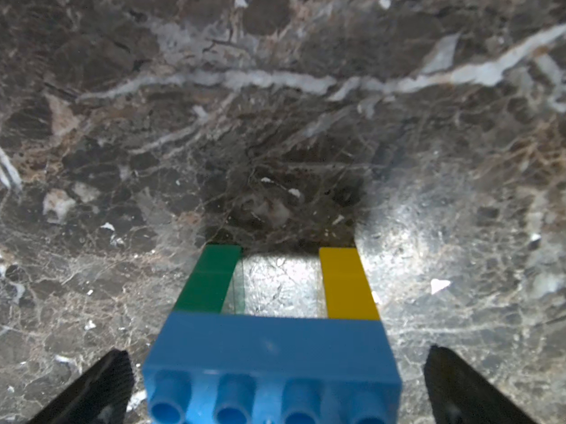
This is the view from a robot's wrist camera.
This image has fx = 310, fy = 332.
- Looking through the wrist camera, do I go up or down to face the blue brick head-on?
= up
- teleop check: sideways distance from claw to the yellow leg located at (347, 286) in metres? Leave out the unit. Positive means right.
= 0.025
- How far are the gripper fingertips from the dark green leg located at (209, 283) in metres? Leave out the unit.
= 0.031
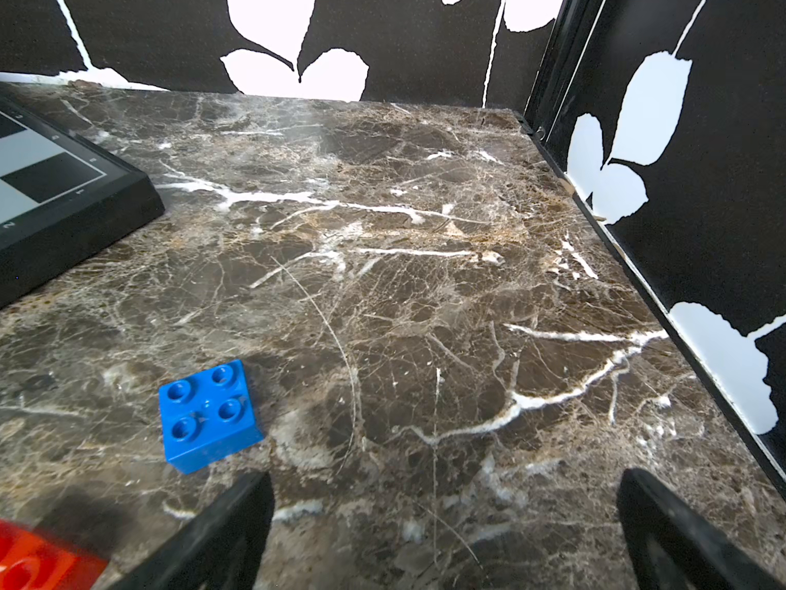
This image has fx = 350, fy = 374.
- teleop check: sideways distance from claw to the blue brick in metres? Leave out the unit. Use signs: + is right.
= -0.098
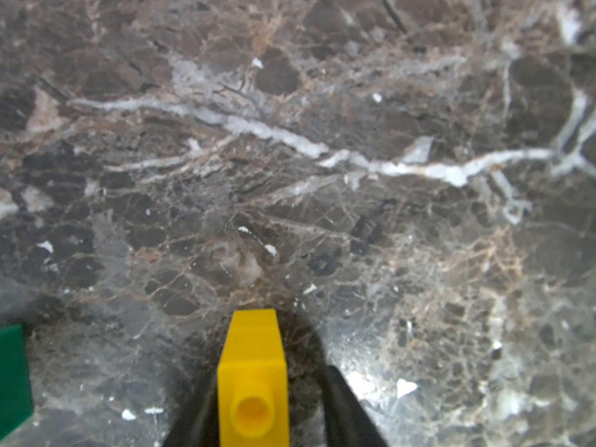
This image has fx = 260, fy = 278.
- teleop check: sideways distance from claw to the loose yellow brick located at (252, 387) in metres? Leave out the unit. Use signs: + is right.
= -0.004
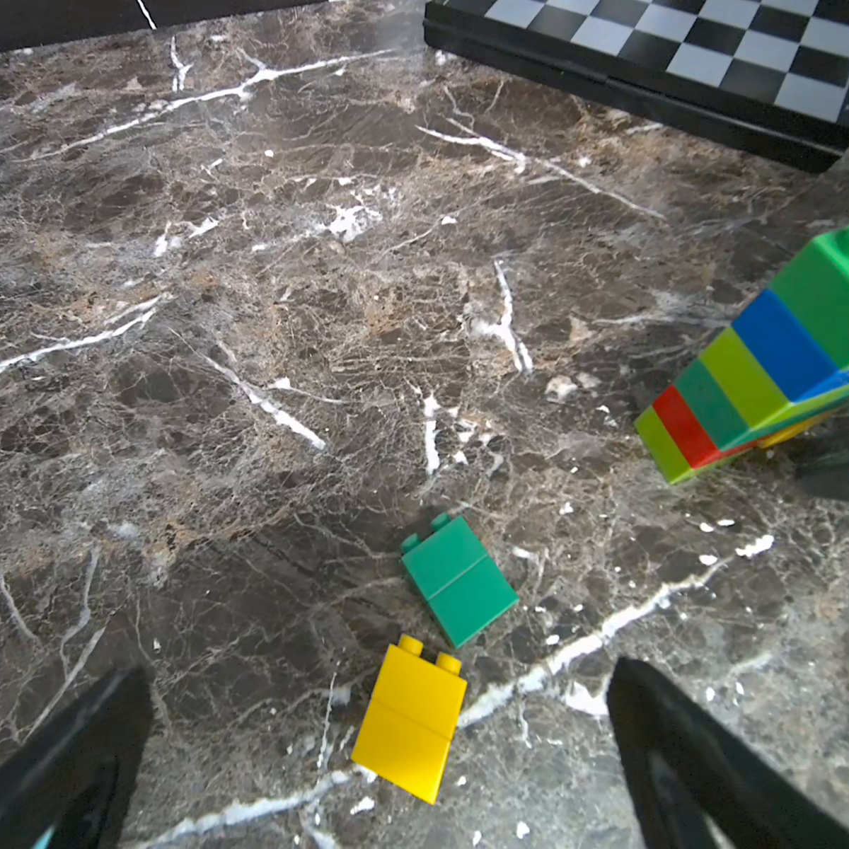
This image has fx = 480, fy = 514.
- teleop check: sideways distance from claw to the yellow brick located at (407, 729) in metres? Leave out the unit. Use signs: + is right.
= 0.013
